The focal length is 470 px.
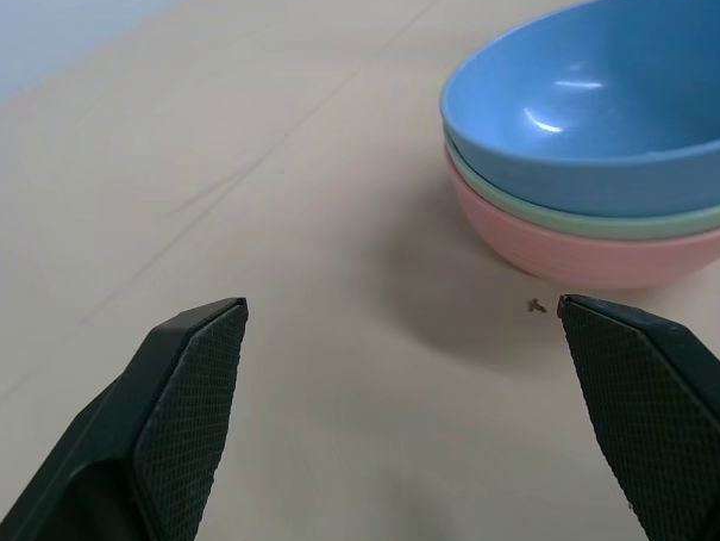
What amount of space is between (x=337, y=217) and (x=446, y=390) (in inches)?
5.27

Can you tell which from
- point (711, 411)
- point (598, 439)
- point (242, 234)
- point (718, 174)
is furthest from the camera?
point (242, 234)

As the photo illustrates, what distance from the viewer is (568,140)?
24.0 centimetres

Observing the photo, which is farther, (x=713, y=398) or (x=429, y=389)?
(x=429, y=389)

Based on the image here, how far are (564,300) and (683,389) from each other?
0.123ft

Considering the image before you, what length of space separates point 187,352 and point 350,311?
0.163m

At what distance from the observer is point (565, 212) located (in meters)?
0.164

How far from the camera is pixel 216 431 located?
3.18 inches

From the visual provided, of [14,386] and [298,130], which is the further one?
[298,130]

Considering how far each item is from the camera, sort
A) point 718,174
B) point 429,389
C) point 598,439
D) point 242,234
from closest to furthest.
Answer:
1. point 598,439
2. point 718,174
3. point 429,389
4. point 242,234

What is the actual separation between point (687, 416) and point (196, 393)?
2.76 inches

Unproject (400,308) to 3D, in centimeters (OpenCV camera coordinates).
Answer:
(2.0, 1.8, 22.8)

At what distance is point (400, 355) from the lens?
0.684ft

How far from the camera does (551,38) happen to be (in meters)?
0.237

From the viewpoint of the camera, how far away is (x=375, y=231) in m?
0.268

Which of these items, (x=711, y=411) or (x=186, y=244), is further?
(x=186, y=244)

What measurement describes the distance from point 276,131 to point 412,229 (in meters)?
0.172

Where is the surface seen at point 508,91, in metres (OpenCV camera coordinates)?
(0.076, -0.092, 0.239)

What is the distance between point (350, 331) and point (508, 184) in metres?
0.099

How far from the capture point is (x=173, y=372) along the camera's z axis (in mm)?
67

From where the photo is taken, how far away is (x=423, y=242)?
25.3cm

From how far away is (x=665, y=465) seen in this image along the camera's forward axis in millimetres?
67

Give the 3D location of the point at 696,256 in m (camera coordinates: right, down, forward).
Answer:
(0.115, -0.005, 0.158)
